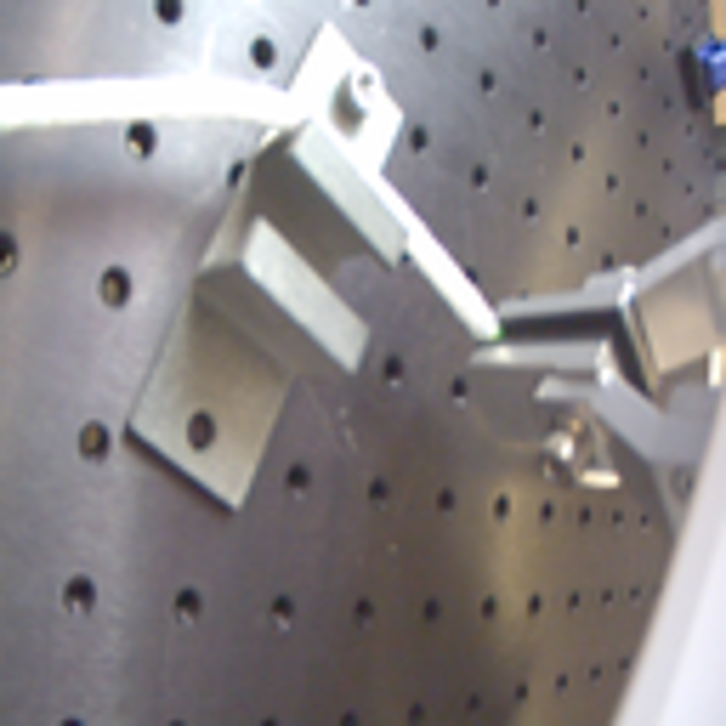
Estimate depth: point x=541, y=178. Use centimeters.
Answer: 20.1 centimeters
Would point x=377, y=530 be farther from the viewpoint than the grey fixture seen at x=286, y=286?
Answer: yes
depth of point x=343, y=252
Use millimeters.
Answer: 137 millimeters
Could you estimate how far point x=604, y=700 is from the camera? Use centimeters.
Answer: 23.6 centimeters
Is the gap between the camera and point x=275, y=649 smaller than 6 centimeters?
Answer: no
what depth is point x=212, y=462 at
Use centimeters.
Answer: 13.0 centimeters
